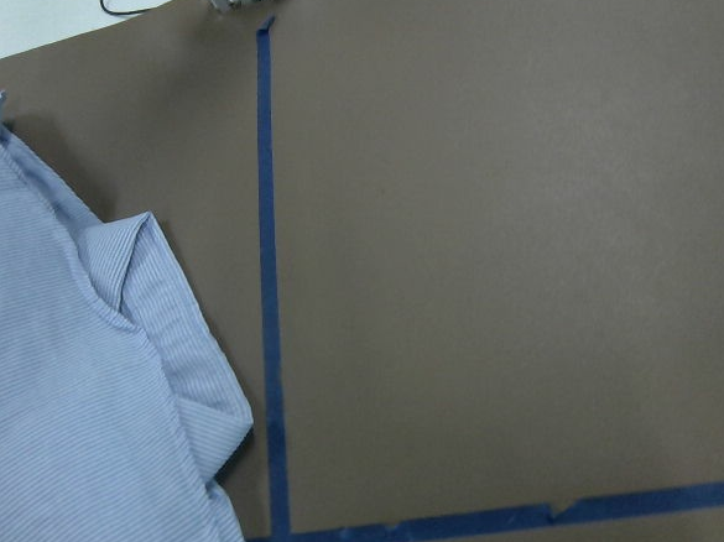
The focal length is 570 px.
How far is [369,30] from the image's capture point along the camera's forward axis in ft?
1.300

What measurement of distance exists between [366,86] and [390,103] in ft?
0.077

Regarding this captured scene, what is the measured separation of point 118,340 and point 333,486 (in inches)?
6.23

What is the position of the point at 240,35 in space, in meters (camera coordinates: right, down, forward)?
(-0.089, -0.174, 0.425)

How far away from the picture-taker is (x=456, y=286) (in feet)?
0.991

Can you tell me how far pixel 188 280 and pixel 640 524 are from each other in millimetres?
268

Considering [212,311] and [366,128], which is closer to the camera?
[212,311]

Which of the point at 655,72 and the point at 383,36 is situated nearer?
the point at 655,72

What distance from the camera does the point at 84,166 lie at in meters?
0.411

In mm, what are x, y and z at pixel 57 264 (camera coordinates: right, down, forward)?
(-196, -4, 373)

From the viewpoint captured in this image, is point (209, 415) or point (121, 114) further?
point (121, 114)

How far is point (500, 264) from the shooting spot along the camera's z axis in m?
0.301

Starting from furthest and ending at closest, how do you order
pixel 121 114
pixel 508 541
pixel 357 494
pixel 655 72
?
pixel 121 114, pixel 655 72, pixel 357 494, pixel 508 541

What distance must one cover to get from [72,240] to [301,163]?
16.0 cm

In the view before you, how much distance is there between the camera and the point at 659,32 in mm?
336

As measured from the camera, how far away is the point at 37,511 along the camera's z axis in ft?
0.983

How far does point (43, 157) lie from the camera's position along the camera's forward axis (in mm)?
425

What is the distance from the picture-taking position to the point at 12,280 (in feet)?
1.209

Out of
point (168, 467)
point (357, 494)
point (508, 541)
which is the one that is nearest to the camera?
point (508, 541)

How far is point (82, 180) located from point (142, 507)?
0.762 feet

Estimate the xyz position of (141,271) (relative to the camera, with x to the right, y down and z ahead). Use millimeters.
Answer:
(-136, 0, 358)

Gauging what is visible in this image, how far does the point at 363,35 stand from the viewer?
39.6 cm

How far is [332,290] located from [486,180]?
108 millimetres
